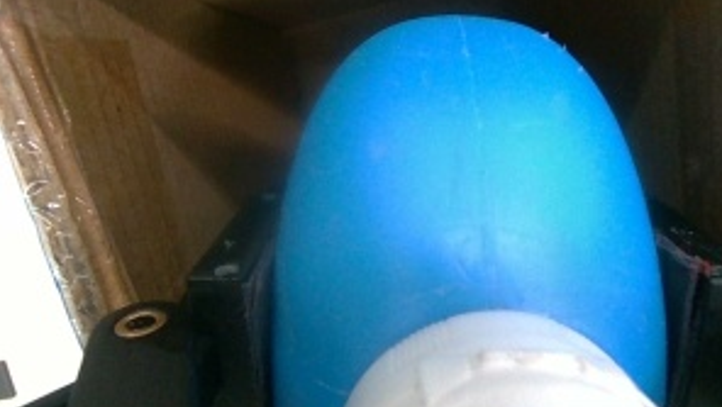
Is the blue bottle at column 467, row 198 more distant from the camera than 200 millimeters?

no

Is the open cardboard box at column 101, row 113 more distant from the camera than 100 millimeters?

no

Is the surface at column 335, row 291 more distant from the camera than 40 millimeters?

yes

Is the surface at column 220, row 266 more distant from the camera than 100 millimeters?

no

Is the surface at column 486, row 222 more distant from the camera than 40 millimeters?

yes

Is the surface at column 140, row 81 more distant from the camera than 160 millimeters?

no

